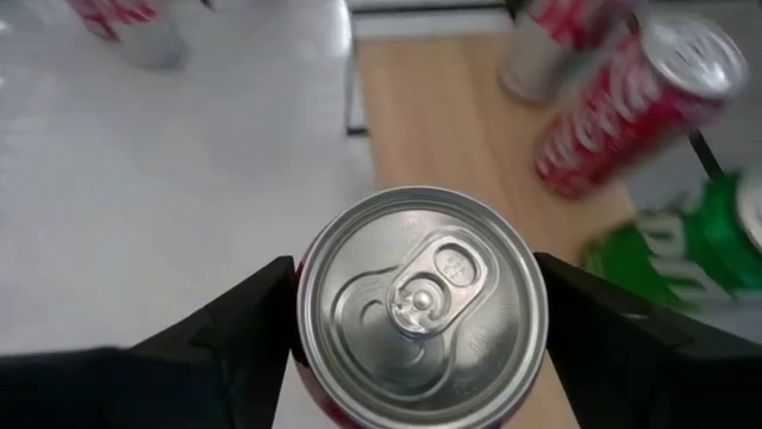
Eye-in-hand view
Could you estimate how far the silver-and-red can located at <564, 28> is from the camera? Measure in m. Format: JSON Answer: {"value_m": 0.258}
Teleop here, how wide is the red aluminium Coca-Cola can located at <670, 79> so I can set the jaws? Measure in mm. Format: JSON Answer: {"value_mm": 54}
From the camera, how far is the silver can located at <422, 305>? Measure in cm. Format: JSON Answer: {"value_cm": 8.3}
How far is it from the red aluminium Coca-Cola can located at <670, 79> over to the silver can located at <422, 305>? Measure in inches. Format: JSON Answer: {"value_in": 7.8}
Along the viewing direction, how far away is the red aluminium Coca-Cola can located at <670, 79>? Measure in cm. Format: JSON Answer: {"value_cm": 19.4}
